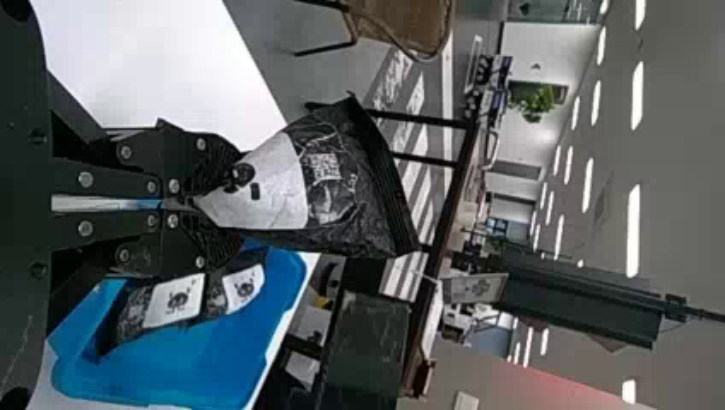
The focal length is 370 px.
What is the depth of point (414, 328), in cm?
128.0
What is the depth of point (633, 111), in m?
5.310
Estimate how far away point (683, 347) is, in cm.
295.5
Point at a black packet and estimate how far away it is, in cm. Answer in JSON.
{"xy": [310, 193], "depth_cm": 18.2}
